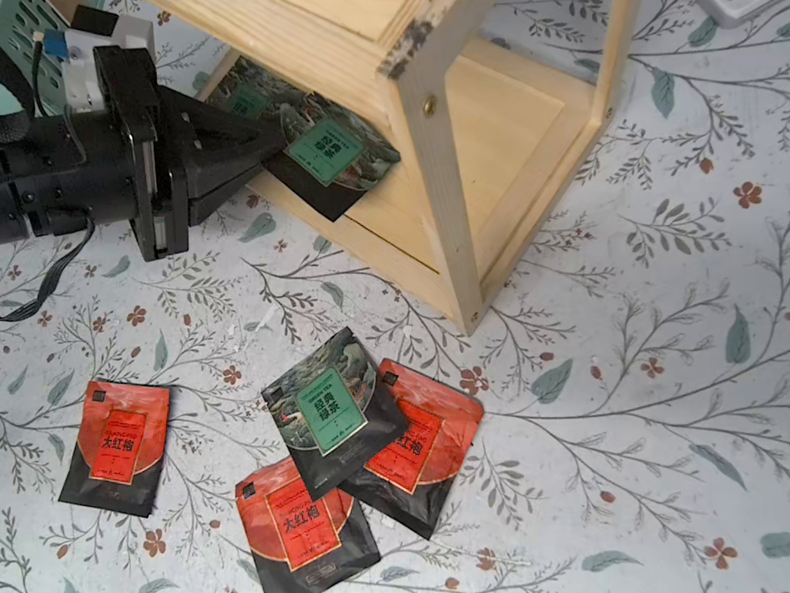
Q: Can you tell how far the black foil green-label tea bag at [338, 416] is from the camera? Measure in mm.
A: 365 mm
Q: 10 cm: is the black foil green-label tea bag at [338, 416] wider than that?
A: no
